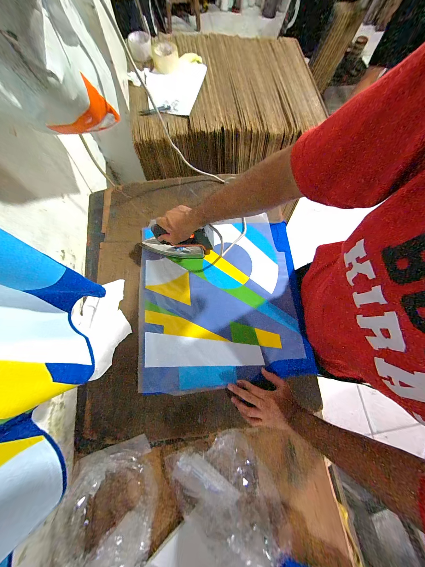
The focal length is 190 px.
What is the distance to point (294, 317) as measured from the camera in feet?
1.744

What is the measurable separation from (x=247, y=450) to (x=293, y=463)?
0.125m

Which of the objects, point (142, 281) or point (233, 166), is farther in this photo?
point (233, 166)

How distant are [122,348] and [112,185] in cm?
55.8

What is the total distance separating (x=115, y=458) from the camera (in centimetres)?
41.3

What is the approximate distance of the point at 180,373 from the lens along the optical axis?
0.488 m

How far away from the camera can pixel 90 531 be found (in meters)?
0.354

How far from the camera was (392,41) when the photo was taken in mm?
1427

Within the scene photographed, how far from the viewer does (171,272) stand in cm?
57.3

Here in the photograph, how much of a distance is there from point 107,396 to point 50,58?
61.5 cm

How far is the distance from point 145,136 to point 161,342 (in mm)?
721

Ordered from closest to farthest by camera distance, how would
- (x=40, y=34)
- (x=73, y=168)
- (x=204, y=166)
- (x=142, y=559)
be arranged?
(x=40, y=34), (x=142, y=559), (x=73, y=168), (x=204, y=166)

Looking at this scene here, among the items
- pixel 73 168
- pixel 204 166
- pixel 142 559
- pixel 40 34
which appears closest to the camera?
pixel 40 34

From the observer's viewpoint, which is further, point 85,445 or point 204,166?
point 204,166

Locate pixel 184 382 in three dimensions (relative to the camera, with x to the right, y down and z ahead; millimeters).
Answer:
(-71, 254, 477)

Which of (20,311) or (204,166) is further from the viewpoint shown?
(204,166)

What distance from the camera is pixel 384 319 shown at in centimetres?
23.4

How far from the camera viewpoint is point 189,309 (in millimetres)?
542

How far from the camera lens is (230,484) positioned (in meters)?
0.427

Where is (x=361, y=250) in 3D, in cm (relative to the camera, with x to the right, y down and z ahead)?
(20.2, -4.4, 25.0)

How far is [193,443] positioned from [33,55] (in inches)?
28.21

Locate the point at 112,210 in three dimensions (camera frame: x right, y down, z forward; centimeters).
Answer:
(-33.8, -24.5, 62.4)

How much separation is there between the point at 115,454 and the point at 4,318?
0.411 m
